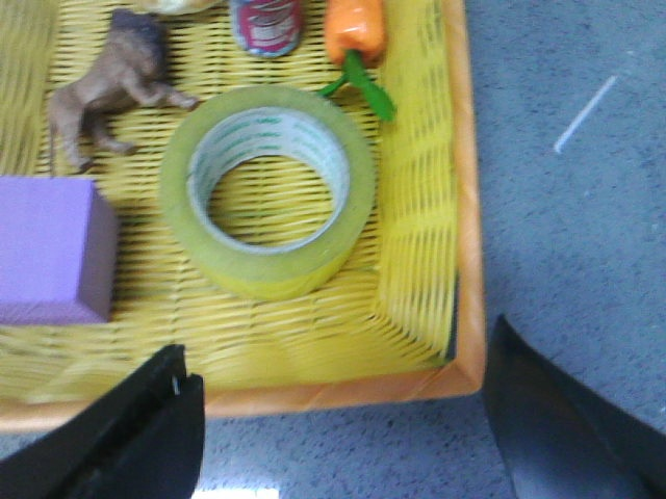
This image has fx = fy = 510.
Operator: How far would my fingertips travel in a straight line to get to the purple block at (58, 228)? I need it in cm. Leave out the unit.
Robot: 17.9
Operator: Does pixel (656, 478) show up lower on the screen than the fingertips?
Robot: yes
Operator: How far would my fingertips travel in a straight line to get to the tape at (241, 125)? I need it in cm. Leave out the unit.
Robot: 19.9
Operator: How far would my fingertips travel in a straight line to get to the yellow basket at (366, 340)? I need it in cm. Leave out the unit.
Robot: 15.8
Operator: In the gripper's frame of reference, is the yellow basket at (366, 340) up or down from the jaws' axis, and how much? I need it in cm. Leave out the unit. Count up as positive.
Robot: -7.6
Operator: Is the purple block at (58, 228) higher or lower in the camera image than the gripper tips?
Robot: higher
